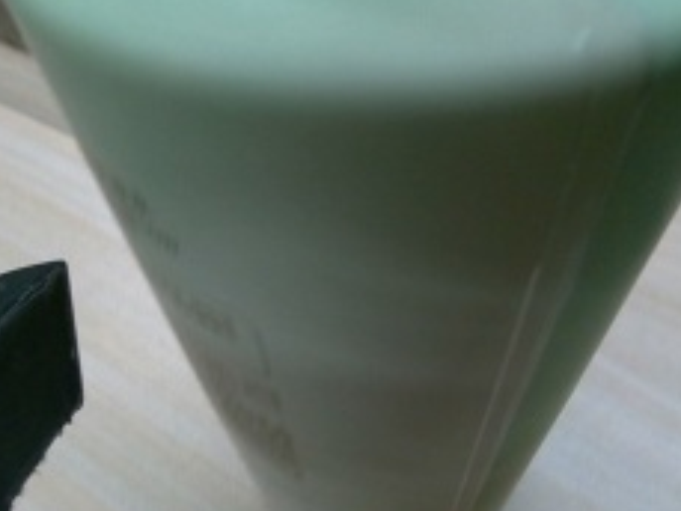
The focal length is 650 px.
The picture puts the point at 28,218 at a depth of 10.8 inches.
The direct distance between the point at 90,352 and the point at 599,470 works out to 7.1 inches.
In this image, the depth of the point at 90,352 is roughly 9.3 inches.
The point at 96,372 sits 9.1 inches from the camera.
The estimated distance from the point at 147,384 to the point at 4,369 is 6.3 inches.
